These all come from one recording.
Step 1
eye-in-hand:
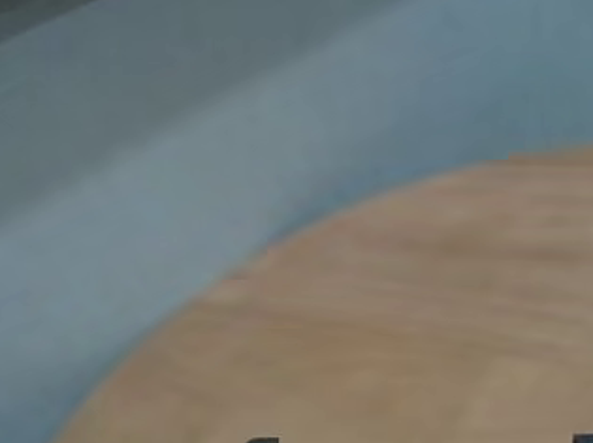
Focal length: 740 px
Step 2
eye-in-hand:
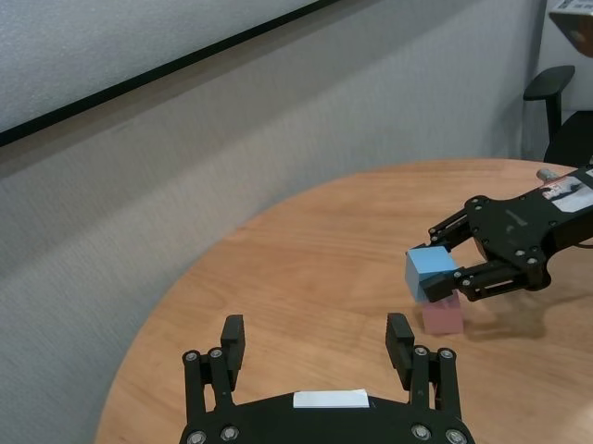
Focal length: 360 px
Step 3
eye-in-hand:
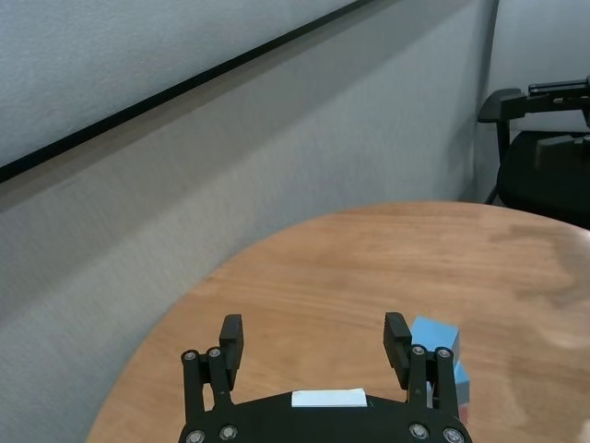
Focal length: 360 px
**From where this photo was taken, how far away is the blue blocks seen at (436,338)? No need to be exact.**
approx. 0.25 meters

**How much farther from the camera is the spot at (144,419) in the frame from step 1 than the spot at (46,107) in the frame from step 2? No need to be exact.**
0.09 meters

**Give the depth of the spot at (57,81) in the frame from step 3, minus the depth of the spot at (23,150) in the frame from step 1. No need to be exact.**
-0.13 meters

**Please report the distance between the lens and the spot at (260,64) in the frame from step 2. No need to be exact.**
approx. 0.53 meters

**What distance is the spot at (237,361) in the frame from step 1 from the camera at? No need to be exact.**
approx. 0.47 meters

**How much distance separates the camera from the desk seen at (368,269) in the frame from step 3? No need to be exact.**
approx. 0.45 meters

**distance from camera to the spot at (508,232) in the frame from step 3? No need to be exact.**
approx. 0.43 meters

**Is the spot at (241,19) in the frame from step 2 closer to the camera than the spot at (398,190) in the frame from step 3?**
yes

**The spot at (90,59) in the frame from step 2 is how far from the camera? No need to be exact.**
approx. 0.38 meters

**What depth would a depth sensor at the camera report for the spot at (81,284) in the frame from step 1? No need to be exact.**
approx. 0.50 meters

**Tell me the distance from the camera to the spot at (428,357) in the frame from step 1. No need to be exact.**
approx. 0.41 meters

